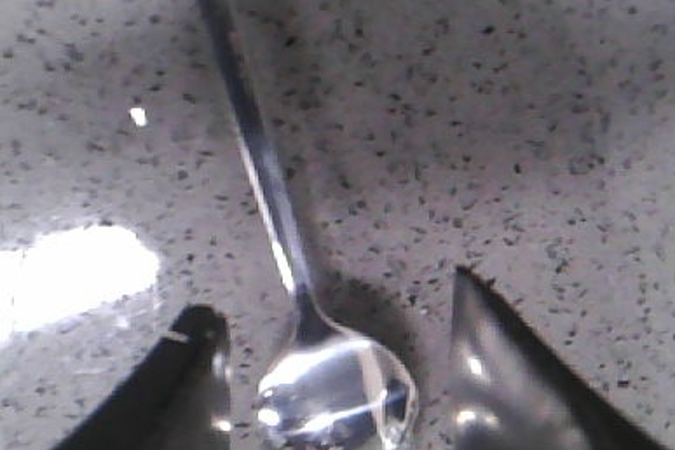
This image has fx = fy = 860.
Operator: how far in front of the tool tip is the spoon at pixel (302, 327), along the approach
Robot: 6.7 cm along the approach axis.
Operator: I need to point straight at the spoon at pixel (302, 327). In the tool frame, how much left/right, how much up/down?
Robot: You'd move 1.0 cm to the left and 3.8 cm down.
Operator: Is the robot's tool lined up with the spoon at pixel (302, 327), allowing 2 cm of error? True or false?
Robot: False.
